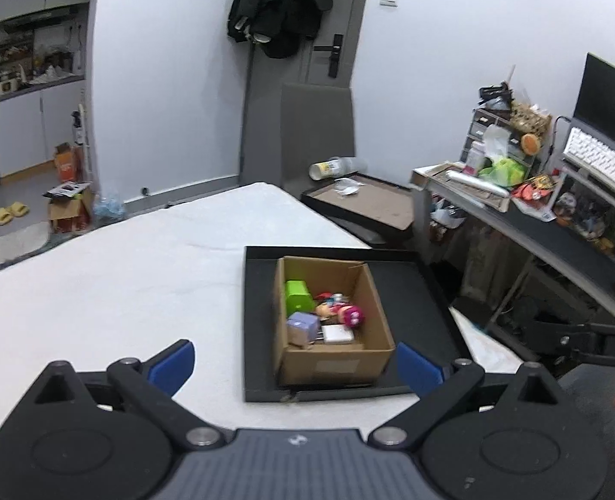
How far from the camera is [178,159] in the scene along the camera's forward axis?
1650 millimetres

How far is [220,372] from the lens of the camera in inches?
17.27

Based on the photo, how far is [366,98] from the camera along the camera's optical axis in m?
1.184

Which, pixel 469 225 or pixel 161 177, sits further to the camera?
pixel 161 177

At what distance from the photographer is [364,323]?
0.506 meters

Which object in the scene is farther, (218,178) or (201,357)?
(218,178)

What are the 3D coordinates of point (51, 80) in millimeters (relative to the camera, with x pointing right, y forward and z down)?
(-1928, 1588, -1345)

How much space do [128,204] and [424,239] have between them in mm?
1468

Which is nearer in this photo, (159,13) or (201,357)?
(201,357)

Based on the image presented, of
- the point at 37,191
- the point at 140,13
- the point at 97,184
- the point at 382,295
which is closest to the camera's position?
the point at 382,295

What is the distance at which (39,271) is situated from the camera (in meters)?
0.526

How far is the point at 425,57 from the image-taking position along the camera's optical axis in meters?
0.937

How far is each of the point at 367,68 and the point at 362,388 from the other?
1167 millimetres

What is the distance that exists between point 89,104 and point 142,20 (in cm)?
48.6

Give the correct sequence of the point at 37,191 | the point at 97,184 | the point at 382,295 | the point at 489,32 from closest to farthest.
the point at 382,295 < the point at 489,32 < the point at 97,184 < the point at 37,191

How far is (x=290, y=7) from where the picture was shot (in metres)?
1.127

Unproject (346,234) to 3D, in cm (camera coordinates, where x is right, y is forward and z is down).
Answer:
(9.9, 81.5, -3.9)

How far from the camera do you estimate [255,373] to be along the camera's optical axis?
1.461ft

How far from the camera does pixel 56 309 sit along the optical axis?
1.510 feet

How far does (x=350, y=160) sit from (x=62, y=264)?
40.61 inches

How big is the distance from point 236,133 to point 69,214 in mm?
1075

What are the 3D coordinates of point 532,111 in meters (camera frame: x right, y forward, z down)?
(0.589, 0.626, -0.371)

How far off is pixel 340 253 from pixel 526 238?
0.398m
